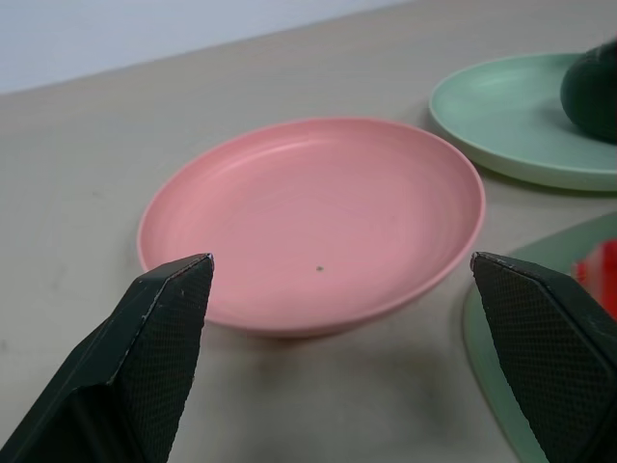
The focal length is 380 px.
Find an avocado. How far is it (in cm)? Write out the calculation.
Location: (593, 91)
Edges: (588, 51), (588, 135)
Apparent size = 135 - 51 = 84 px
Real size ~ 5.4 cm
Distance = focal length * real size / apparent size = 380 * 5.4 / 84 = 24.4 cm
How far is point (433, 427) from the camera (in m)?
0.135
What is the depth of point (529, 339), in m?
0.076
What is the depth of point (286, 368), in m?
0.162
